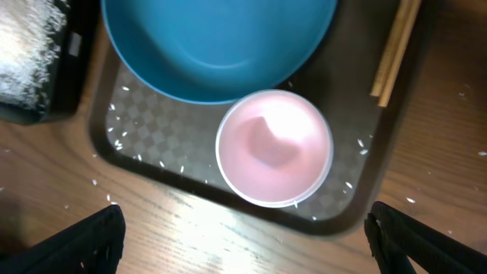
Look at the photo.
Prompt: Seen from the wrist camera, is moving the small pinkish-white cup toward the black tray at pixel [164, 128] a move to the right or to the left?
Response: left

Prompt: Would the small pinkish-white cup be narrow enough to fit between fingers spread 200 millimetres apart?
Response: Yes.

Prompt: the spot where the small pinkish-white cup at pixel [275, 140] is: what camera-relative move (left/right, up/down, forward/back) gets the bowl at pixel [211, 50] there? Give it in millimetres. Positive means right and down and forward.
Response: [64, 92, -10]

